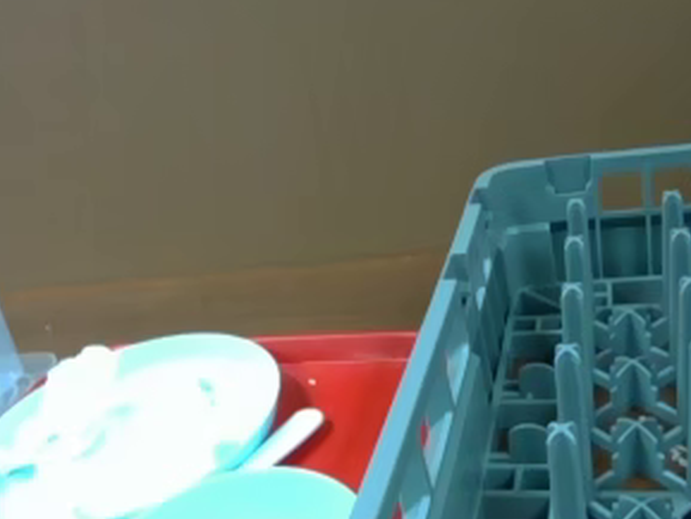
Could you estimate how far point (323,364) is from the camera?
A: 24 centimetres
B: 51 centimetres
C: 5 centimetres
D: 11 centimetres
B: 51 centimetres
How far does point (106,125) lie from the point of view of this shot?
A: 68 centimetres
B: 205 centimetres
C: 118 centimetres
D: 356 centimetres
A: 68 centimetres
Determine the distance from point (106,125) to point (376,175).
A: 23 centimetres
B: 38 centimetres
A: 23 centimetres
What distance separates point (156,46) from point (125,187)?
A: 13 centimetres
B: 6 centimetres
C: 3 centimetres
A: 13 centimetres
